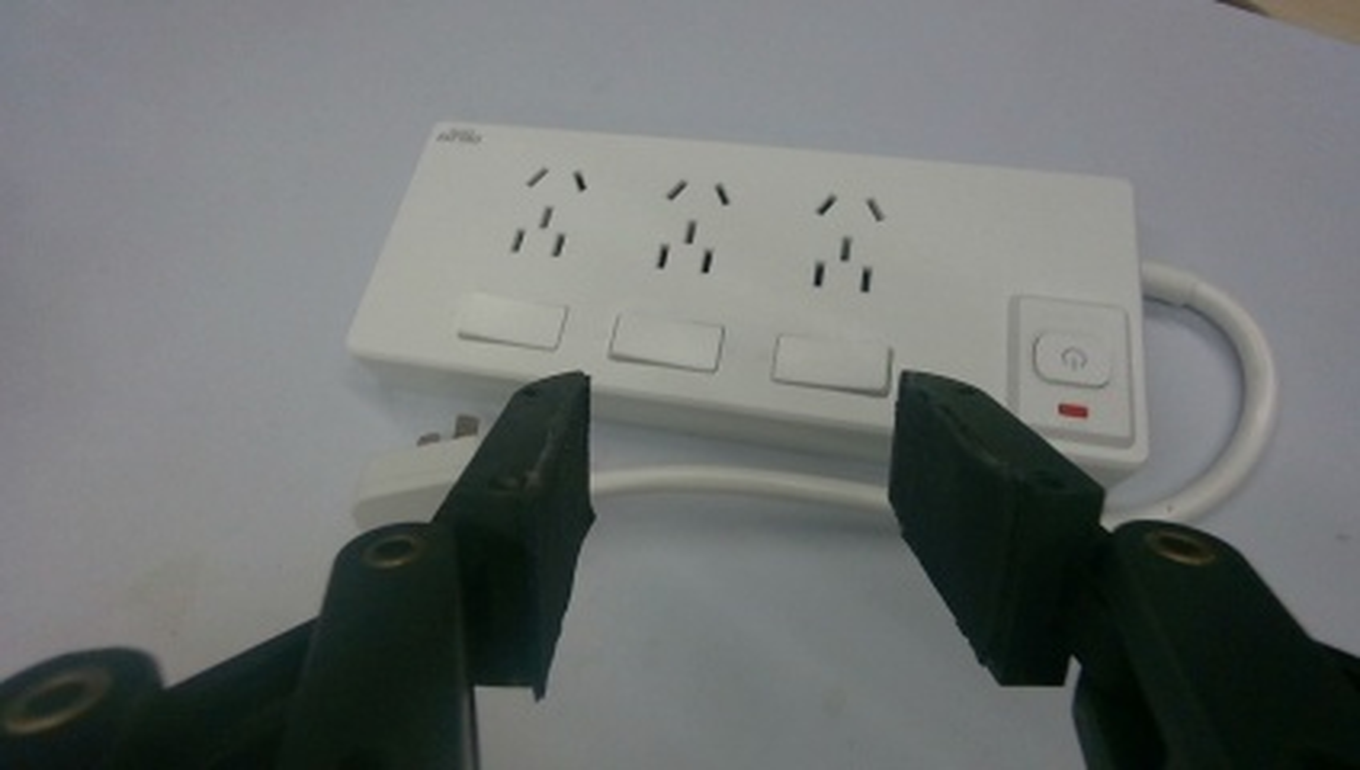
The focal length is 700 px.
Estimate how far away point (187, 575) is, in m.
0.20
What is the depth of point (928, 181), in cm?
19.8
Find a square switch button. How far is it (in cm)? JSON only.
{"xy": [1072, 354], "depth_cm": 17.1}
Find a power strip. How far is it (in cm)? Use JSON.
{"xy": [755, 303], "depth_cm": 18.9}
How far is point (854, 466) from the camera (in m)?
0.19
